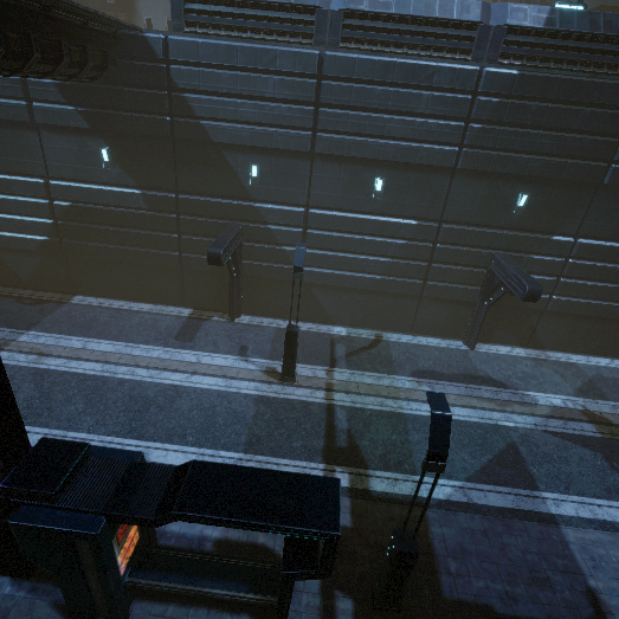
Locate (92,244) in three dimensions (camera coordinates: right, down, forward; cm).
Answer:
(-1065, -321, 1835)

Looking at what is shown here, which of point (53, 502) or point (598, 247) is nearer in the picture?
point (53, 502)

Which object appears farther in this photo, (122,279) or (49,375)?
(122,279)

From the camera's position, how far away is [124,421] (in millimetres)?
12961

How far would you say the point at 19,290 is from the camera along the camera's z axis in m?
19.8

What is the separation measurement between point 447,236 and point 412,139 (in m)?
4.53

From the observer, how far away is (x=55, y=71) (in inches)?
462

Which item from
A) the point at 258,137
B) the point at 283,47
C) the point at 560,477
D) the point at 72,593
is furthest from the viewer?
the point at 258,137

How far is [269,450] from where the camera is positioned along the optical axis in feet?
41.3

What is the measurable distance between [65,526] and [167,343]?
10.9 meters

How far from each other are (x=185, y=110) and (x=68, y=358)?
37.0ft

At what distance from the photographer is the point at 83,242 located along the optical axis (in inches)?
723

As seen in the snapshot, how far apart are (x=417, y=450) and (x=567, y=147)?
13191 millimetres

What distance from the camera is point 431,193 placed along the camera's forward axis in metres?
16.4

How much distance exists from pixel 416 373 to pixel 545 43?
13.6 meters

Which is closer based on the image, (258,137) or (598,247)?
(258,137)

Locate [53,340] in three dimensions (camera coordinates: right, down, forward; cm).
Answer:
(-1119, 133, 1642)

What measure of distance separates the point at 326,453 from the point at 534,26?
16951mm

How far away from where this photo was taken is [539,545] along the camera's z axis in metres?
10.8

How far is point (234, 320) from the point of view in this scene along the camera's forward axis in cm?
1926

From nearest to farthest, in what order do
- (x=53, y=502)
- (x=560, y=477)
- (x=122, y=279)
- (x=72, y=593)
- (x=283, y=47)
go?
(x=53, y=502)
(x=72, y=593)
(x=560, y=477)
(x=283, y=47)
(x=122, y=279)

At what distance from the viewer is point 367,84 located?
14.6 meters

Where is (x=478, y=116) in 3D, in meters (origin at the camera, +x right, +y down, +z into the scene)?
(6.60, -7.56, 14.71)
